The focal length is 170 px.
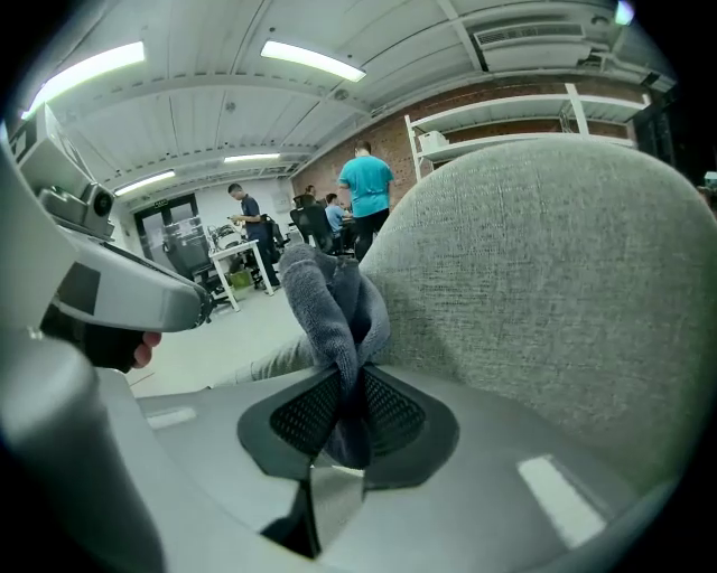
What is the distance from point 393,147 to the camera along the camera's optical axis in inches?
97.81

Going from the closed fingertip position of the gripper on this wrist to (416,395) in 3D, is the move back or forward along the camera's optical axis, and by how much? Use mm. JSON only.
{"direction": "back", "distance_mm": 34}

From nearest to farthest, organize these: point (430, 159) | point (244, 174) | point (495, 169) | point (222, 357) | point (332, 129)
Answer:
point (495, 169) → point (222, 357) → point (430, 159) → point (332, 129) → point (244, 174)

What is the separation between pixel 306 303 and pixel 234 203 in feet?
18.723

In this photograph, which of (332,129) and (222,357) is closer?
(222,357)

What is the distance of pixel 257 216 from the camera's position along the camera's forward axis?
2102mm

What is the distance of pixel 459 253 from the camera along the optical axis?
10.9 cm

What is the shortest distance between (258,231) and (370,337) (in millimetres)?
2657

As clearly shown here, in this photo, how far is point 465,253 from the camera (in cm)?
10.7

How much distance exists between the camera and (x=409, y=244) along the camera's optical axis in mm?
126

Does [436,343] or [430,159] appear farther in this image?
[430,159]

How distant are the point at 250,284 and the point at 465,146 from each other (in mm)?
3847

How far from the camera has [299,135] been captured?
3.002 m

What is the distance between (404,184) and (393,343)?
10.397ft

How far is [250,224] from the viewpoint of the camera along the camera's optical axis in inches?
83.59

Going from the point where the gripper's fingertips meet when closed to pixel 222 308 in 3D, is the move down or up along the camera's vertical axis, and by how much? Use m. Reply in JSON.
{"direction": "down", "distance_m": 0.358}

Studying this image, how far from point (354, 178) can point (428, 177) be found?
189.5 cm

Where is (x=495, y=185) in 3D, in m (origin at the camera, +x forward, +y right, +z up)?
(0.087, 0.095, 0.065)

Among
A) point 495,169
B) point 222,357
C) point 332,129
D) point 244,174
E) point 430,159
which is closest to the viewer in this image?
point 495,169

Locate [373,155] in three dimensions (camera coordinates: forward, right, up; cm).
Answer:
(281.8, 33.5, 243.0)

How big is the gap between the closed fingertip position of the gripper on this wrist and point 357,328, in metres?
0.023

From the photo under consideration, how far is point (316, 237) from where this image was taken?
205.5 cm

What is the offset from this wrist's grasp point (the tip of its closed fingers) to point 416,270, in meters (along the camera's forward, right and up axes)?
(0.020, 0.053, 0.061)

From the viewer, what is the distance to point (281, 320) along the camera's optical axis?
5.008 feet

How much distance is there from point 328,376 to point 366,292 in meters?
0.056

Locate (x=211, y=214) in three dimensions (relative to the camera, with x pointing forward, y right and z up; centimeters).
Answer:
(366.3, -402.4, 184.7)
